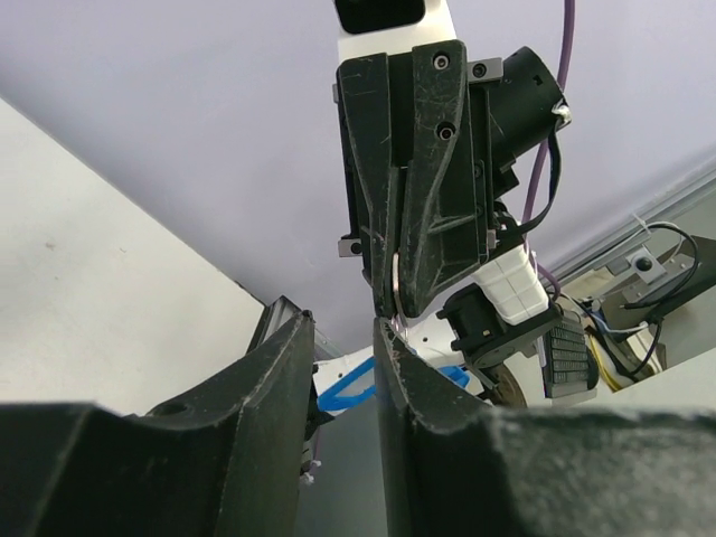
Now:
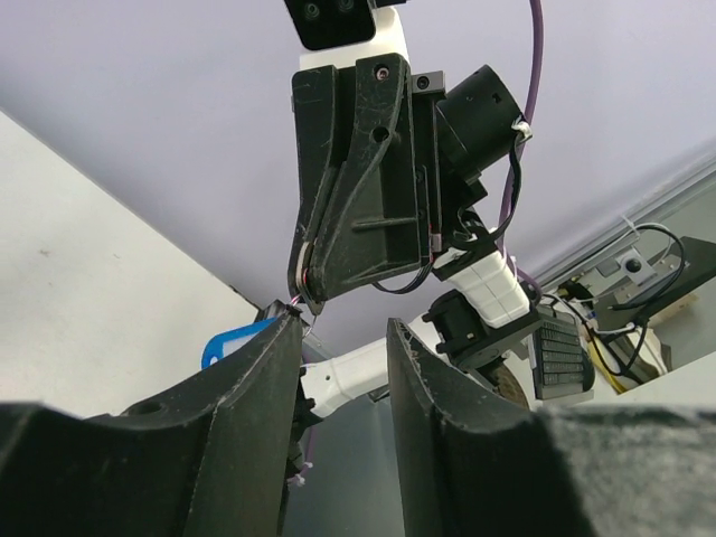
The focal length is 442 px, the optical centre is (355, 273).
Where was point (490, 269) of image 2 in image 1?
[513, 263]
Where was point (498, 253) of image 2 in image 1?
[522, 247]
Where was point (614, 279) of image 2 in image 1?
[622, 277]
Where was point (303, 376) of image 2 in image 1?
[315, 374]
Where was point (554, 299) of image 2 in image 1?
[563, 297]
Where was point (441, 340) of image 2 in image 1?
[456, 337]
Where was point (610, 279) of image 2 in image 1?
[618, 277]
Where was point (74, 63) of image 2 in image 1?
[78, 50]
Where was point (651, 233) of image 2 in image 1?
[663, 232]
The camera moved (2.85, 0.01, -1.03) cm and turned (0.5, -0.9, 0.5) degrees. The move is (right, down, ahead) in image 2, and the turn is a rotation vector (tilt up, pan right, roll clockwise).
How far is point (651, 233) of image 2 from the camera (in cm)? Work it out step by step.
Match in image 1: (663, 232)
Lens distortion: small
With the camera's turn undone = (663, 232) rotated by (-0.5, 0.9, -0.5) degrees = (673, 233)
Disparity in x = 673 - 651 = 22 px
Pixels from centre = 673 - 355 = 318 px
Depth = (focal length × move right - pixels from centre × move ahead) / disparity = (442 × 2.85 - 318 × (-1.03)) / 22 = (1259.7 - (-327.54)) / 22 = 1587.24 / 22 = 72.1 cm
